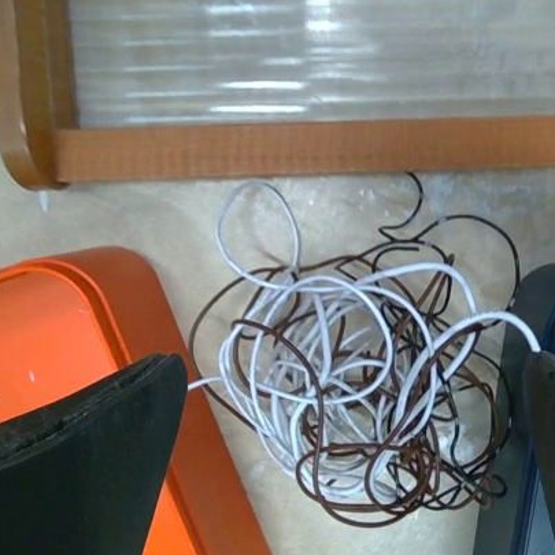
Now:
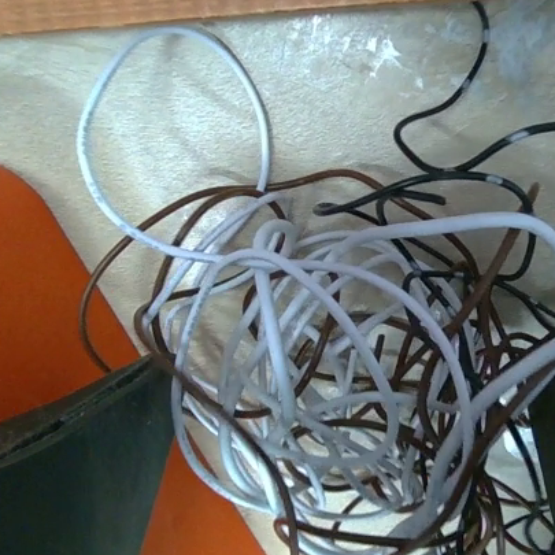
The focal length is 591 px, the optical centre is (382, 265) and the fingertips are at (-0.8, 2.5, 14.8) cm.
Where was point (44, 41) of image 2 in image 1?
[177, 183]
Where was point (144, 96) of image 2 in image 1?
[230, 216]
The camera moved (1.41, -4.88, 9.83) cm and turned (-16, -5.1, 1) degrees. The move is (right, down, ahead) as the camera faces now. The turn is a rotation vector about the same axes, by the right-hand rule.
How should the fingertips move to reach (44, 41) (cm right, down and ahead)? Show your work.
Match in image 1: (177, 183)
Lens distortion: small
With the camera's turn undone = (177, 183) rotated by (16, 5.1, -1) degrees = (218, 12)
Disparity in x = 218 - 44 = 174 px
Pixels from centre = 218 - 382 = -164 px
Depth = (focal length * move right - pixels from centre * move ahead) / disparity = (591 * 1.41 - (-164) * 9.83) / 174 = (833.31 - (-1612.12)) / 174 = 2445.43 / 174 = 14.1 cm
Right of the camera = (x - centre x) * depth / focal length = (44 - 382) * 14.1 / 591 = -8.1 cm
Down from the camera = (y - centre y) * depth / focal length = (41 - 265) * 14.1 / 591 = -5.3 cm
Offset = (right, down, depth) - fingertips = (-8.1, -5.3, 14.1) - (-0.8, 2.5, 14.8) = (-7.3, -7.8, -0.7) cm
Would the fingertips close on that exact spot? no
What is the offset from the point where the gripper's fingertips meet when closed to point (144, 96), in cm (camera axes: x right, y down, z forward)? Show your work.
Match in image 1: (230, 216)
Lens distortion: small
With the camera's turn undone = (230, 216) rotated by (16, 5.1, -1) degrees = (275, 46)
Disparity in x = 275 - 144 = 131 px
Pixels from centre = 275 - 382 = -107 px
Depth = (focal length * move right - pixels from centre * move ahead) / disparity = (591 * 1.41 - (-107) * 9.83) / 131 = (833.31 - (-1051.81)) / 131 = 1885.12 / 131 = 14.4 cm
Right of the camera = (x - centre x) * depth / focal length = (144 - 382) * 14.4 / 591 = -5.8 cm
Down from the camera = (y - centre y) * depth / focal length = (96 - 265) * 14.4 / 591 = -4.1 cm
Offset = (right, down, depth) - fingertips = (-5.8, -4.1, 14.4) - (-0.8, 2.5, 14.8) = (-5.0, -6.6, -0.4) cm
Would the fingertips close on that exact spot? no
